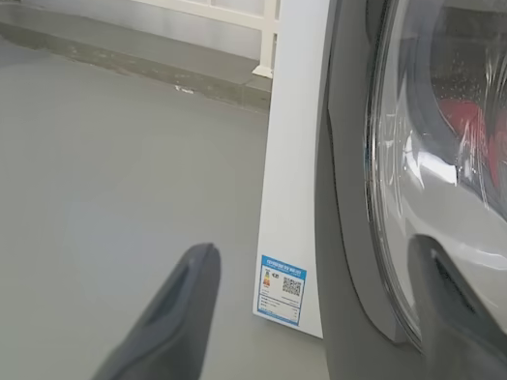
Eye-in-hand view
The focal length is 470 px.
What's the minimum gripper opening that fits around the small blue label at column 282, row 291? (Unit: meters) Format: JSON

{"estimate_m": 0.067}

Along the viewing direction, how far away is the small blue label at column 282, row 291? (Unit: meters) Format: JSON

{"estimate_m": 0.626}

